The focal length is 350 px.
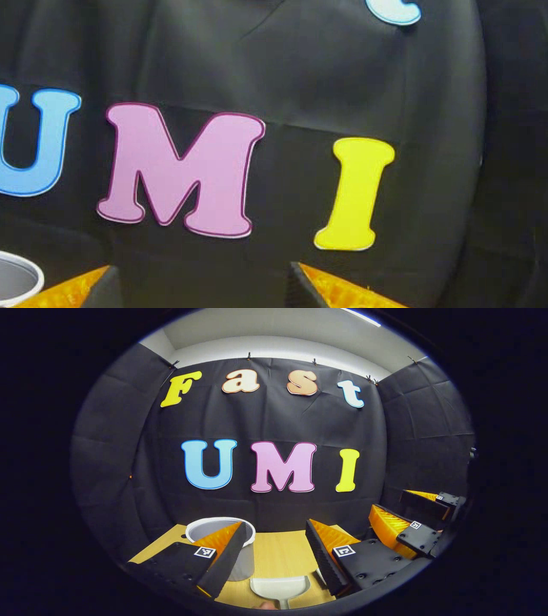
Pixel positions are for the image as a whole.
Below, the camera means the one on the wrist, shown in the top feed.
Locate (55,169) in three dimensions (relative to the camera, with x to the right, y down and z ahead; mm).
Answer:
(-316, 33, 418)

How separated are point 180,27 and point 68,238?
39.9cm

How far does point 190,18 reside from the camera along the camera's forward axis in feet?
1.487

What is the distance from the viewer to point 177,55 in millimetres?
446

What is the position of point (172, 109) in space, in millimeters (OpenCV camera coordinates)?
(-138, -68, 443)

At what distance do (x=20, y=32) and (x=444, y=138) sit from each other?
2.406 ft

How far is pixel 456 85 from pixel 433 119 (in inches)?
3.49

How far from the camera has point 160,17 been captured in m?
0.444

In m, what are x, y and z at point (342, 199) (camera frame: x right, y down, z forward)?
(0.103, 0.076, 0.491)

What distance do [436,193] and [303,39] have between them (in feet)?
1.147

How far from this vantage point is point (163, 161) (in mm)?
442

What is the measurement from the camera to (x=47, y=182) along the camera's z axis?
16.34 inches

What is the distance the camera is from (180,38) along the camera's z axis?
0.448 m

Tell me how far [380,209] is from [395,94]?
204 millimetres

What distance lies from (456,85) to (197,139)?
451 millimetres

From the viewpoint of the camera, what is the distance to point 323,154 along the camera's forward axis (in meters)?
0.488

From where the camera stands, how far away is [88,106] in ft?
1.406

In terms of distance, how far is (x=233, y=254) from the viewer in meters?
0.458
